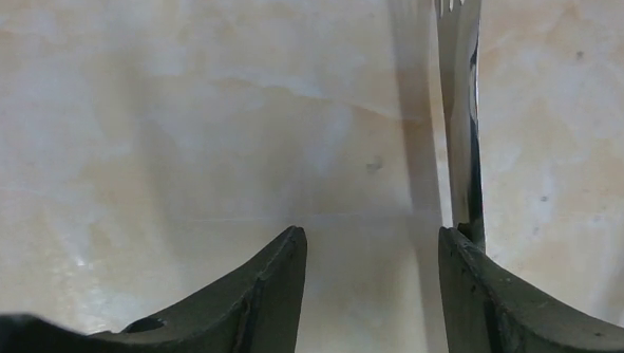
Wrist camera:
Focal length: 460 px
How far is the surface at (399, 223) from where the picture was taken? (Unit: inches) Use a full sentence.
Seen from the camera, the surface at (399, 223) lies at a depth of 6.2 inches.

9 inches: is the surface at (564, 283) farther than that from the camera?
no

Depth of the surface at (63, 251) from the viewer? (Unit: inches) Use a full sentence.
The depth of the surface at (63, 251) is 6.0 inches.

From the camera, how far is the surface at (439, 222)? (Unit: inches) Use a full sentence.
The depth of the surface at (439, 222) is 6.3 inches.

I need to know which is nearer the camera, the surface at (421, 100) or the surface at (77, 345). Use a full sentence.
Of the two, the surface at (421, 100) and the surface at (77, 345), the one nearest the camera is the surface at (77, 345).

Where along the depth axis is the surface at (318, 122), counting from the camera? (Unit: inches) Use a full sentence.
The surface at (318, 122) appears at a camera distance of 6.1 inches.

